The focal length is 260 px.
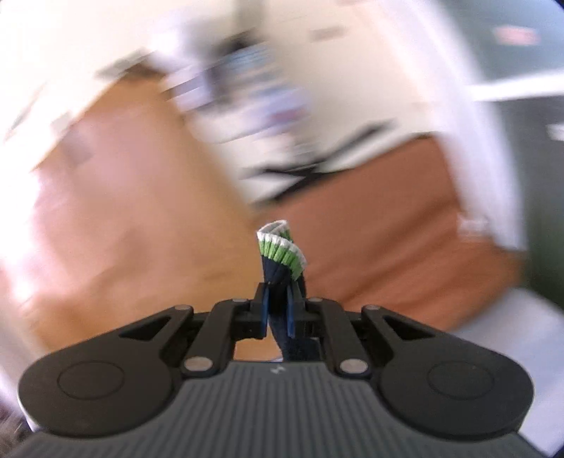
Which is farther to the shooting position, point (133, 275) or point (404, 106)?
point (133, 275)

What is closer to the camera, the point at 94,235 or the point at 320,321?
the point at 320,321

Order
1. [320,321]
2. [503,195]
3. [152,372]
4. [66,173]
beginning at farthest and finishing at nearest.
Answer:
[66,173], [503,195], [320,321], [152,372]

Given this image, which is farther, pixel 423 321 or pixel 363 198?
pixel 363 198

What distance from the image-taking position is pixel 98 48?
317mm

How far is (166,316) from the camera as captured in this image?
0.080 m

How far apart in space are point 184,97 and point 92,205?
0.258m

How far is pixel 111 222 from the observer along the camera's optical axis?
1.325 ft

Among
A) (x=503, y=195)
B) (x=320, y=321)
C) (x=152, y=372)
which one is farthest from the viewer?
(x=503, y=195)

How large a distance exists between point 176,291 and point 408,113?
49.9 centimetres

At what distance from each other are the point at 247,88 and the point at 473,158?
36.9 centimetres

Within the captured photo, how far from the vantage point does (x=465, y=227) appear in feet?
1.264

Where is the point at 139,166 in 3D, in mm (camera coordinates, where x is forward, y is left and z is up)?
(377, 228, 102)

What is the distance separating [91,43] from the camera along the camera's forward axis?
31.6 centimetres

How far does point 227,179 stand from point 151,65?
0.240 metres

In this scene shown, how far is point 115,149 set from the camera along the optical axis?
0.368 meters

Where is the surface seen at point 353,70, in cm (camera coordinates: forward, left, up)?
(34.5, -11.4, 24.5)

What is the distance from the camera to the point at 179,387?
49 mm

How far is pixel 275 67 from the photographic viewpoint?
34.3cm

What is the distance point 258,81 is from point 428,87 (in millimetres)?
272

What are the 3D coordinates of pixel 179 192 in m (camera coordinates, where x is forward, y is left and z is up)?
(0.388, 0.156, 0.057)

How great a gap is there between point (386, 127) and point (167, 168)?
1.140 ft

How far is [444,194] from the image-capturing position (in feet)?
1.248
